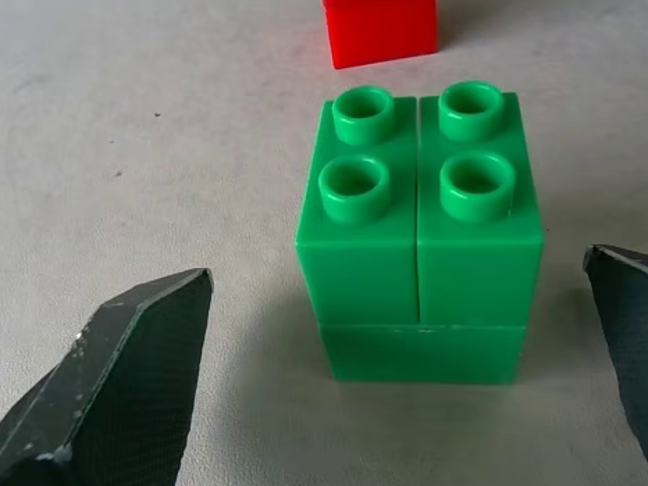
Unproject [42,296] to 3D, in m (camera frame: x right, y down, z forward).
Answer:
(-0.062, 0.012, 0.123)

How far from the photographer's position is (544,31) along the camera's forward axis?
15.4 centimetres

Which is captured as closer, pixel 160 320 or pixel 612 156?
pixel 160 320

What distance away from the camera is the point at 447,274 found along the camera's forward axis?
0.075 meters

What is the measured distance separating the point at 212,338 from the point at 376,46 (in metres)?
0.095

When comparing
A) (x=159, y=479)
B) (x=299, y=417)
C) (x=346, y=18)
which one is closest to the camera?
(x=159, y=479)

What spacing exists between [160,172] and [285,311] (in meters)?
0.057

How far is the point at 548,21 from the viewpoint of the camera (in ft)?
0.514

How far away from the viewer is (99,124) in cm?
16.0

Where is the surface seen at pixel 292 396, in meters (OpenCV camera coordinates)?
(-0.006, 0.028, 0.099)

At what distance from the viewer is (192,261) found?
12.2cm

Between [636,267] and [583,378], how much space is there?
0.024 metres

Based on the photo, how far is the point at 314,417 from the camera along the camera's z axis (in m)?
0.095

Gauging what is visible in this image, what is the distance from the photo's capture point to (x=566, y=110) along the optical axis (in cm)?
13.2

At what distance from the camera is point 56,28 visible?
20.2 cm

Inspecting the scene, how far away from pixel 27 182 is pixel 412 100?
0.109 m

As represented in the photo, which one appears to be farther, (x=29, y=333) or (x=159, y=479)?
(x=29, y=333)

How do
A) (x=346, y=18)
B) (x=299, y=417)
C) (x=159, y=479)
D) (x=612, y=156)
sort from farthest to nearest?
1. (x=346, y=18)
2. (x=612, y=156)
3. (x=299, y=417)
4. (x=159, y=479)

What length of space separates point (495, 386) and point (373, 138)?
0.048 meters

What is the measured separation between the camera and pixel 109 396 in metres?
0.063

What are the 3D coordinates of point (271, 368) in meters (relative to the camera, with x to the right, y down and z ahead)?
(-0.010, 0.024, 0.103)

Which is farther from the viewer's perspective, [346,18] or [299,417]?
[346,18]
